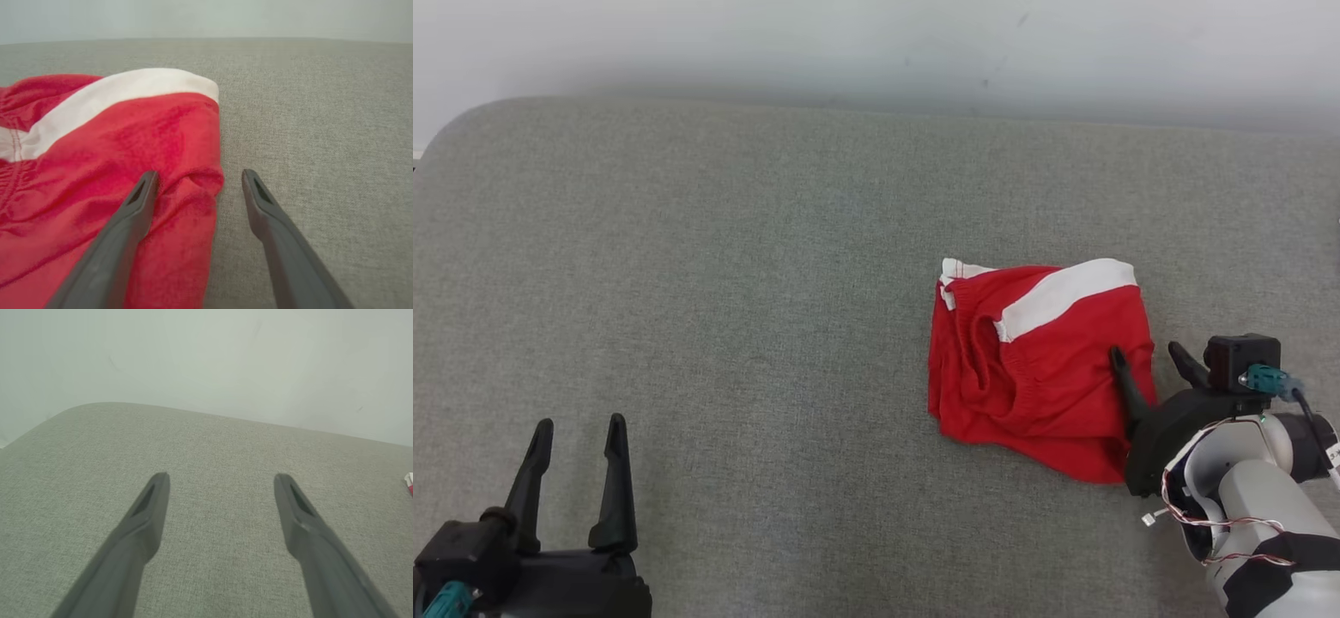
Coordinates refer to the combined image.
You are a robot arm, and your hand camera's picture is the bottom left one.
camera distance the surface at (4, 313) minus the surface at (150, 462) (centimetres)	27
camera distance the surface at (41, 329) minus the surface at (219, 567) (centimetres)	37
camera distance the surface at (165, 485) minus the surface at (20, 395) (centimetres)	-57
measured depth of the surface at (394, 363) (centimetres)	52
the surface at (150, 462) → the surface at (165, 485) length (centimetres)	21
